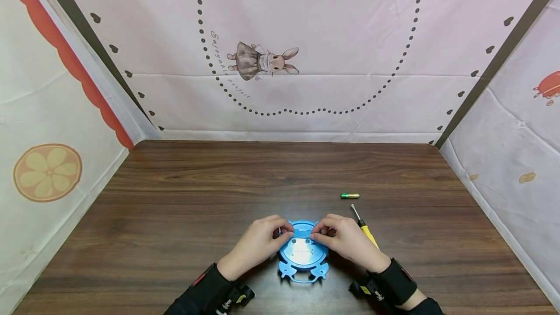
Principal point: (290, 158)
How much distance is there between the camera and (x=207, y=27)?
1.503 feet

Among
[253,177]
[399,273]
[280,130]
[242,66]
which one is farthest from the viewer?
[280,130]

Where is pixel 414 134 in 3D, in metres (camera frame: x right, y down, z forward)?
(0.413, -0.088, 0.711)

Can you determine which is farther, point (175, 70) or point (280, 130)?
point (280, 130)

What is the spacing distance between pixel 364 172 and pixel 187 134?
22.50 inches

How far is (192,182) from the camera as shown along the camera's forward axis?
0.590 meters

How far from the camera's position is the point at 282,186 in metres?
0.582

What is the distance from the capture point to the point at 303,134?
701 millimetres

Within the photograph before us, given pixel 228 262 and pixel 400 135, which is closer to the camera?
pixel 228 262

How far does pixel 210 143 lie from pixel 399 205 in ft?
2.004

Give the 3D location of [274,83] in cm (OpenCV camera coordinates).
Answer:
(-4.5, -22.2, 57.1)

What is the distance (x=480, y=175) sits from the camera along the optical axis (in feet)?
1.831

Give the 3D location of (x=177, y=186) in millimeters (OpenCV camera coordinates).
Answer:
(-309, 86, 581)

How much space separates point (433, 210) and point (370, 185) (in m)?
0.166

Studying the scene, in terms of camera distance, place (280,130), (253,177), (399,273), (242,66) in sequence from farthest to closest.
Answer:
(280,130) > (253,177) > (242,66) > (399,273)

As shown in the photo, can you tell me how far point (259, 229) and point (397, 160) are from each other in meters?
0.492

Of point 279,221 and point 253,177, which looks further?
point 253,177

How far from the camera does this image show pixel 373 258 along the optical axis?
368 millimetres

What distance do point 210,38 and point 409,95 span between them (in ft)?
1.785

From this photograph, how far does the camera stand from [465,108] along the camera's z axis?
0.630 meters

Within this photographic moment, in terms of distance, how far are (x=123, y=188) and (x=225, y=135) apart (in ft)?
1.047

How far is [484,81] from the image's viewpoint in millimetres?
565

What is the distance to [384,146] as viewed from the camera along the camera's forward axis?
0.708 meters
